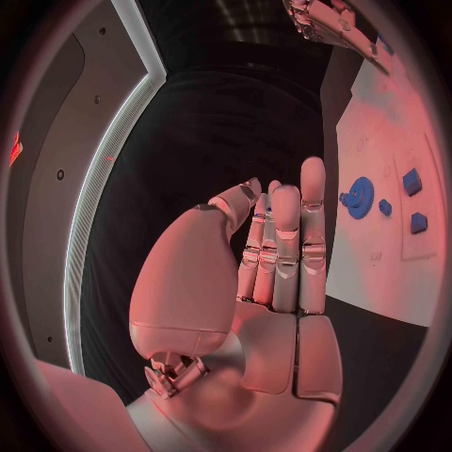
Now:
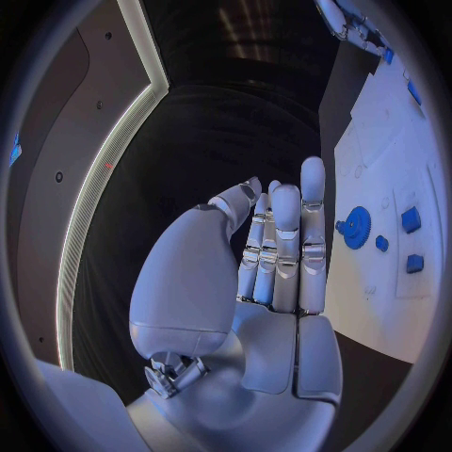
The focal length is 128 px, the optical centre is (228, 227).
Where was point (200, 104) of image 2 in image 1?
[199, 90]
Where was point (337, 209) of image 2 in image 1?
[340, 183]
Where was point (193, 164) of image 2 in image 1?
[195, 149]
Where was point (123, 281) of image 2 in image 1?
[129, 270]
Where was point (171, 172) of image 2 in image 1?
[173, 159]
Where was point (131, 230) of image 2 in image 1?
[135, 219]
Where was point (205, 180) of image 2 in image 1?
[208, 164]
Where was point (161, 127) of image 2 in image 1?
[160, 116]
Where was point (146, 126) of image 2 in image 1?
[145, 116]
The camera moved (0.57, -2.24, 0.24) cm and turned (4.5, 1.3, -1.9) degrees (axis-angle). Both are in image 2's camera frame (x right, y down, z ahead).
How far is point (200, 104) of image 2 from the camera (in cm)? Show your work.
In image 1: (199, 90)
Lens distortion: too large to triangulate
Depth ≈ 85.5 cm
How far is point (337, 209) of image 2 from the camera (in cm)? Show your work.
In image 1: (340, 183)
Lens distortion: too large to triangulate
Depth ≈ 24.0 cm
